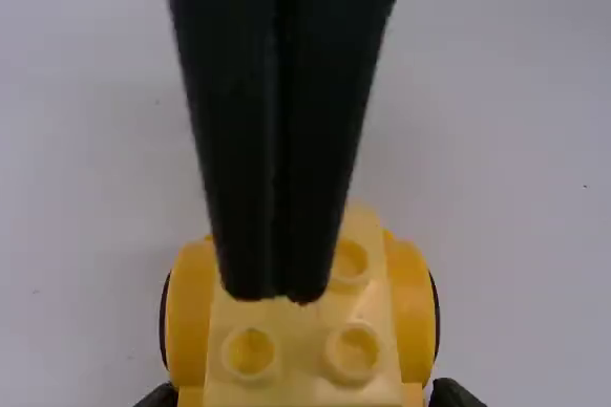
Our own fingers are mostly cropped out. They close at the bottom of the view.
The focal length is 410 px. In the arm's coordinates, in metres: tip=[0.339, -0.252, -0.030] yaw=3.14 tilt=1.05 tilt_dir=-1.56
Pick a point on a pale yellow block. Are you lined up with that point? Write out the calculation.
Pale yellow block: at (301, 367)
Going straight down, the gripper lands at: (307, 404)
Gap right in the image ≈ 0.001 m
Gap up in the image ≈ -0.001 m
Image right, in the arm's axes = (cos(yaw), sin(yaw)) = (cos(3.14), sin(3.14)) = (-1.000, 0.002)
Image up, in the arm's axes = (-sin(yaw), cos(yaw)) = (-0.002, -1.000)
Move = gap right * image right + gap up * image up = 0.001 * (-1.000, 0.002) + (-0.001) * (-0.002, -1.000) = (-0.001, 0.001) m
New position = tip + move = (0.339, -0.252) + (-0.001, 0.001) = (0.338, -0.251) m
Distance to move = sqrt((-0.001)^2 + 0.001^2) = 0.001 m
Lined up (within 0.02 m)? 0.001 < 0.02, so yes
